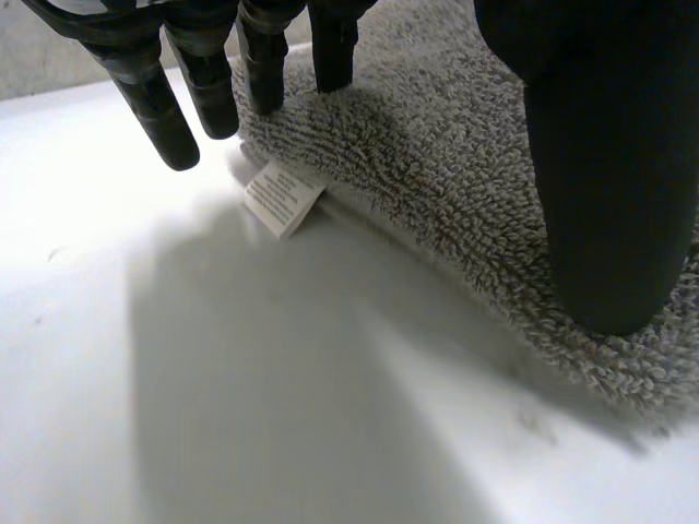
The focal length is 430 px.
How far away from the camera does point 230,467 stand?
0.235 m

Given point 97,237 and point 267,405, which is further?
point 97,237

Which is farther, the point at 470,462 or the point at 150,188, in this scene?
the point at 150,188

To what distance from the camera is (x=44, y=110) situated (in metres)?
0.503

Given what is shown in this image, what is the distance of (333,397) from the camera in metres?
0.258

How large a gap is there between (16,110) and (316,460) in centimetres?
55.5

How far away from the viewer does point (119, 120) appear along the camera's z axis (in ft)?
1.569

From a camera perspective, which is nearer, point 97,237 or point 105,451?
point 105,451

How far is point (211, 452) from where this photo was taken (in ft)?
0.793

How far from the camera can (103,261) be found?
1.128 feet

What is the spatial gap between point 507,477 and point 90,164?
1.484 ft

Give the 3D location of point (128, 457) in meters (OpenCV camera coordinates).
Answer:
(-0.127, 0.110, 0.243)

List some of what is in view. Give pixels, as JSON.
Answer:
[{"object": "white care label", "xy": [283, 199]}]

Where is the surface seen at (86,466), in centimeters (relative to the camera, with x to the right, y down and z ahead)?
(-15.0, 11.4, 24.1)

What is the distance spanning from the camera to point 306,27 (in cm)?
66.2

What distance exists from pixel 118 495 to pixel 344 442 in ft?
0.411

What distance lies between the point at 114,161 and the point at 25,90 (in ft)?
0.845

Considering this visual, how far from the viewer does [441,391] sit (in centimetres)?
25.5
